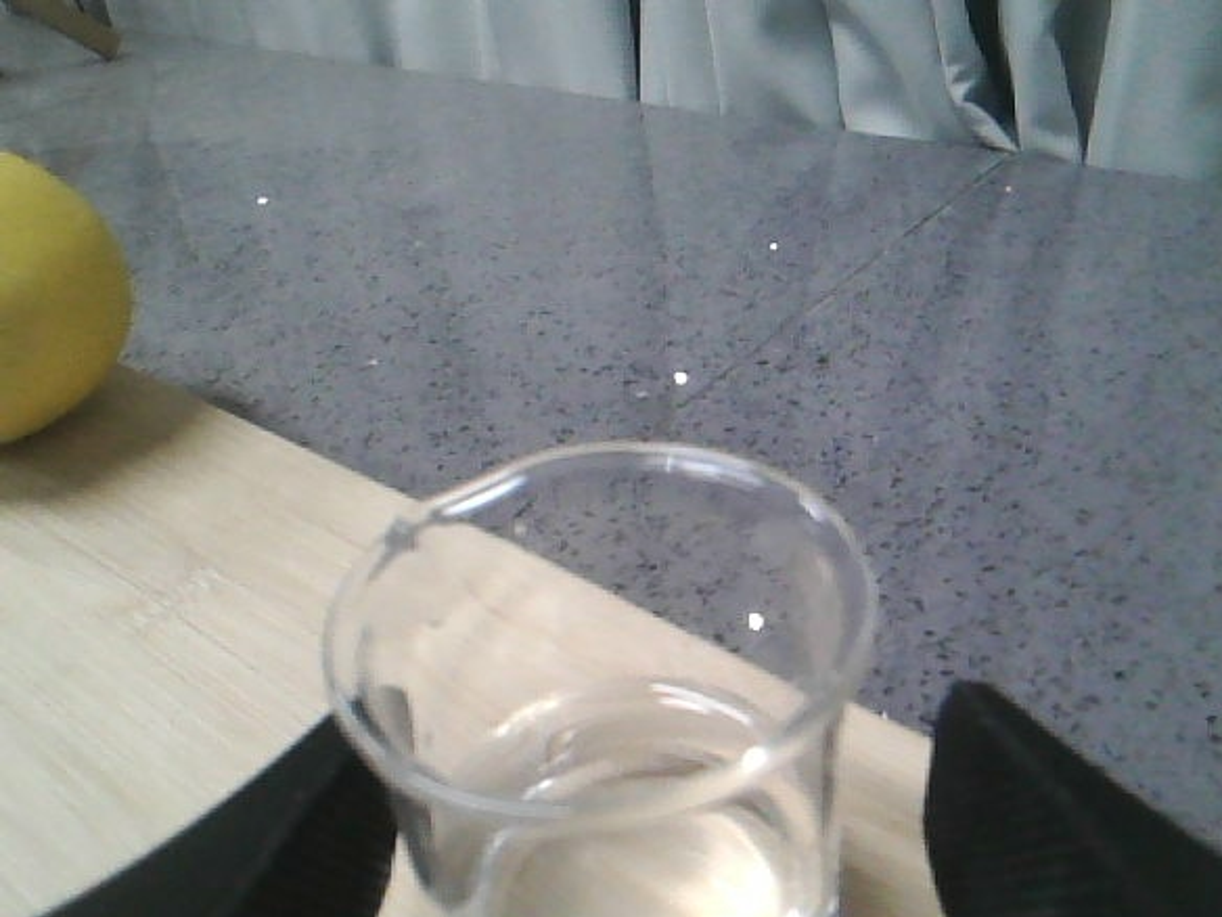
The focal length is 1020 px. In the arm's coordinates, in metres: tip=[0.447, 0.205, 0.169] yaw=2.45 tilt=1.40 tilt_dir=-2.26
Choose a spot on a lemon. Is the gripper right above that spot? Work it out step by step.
Lemon: at (63, 266)
Where the gripper would land: (687, 805)
Offset right in the picture ≈ -0.119 m
Offset up in the picture ≈ 0.119 m
Picture right, in the arm's axes = (cos(yaw), sin(yaw)) = (cos(2.45), sin(2.45)) = (-0.770, 0.638)
Picture up, in the arm's axes = (-sin(yaw), cos(yaw)) = (-0.638, -0.770)
Move = offset right × picture right + offset up × picture up = -0.119 × (-0.770, 0.638) + 0.119 × (-0.638, -0.770) = (0.016, -0.168) m
Goal = tip + move = (0.447, 0.205) + (0.016, -0.168) = (0.463, 0.037) m
Distance to move = √(0.016² + (-0.168)²) = 0.169 m
Lined up (within 0.02 m)? 0.169 ≥ 0.02, so no
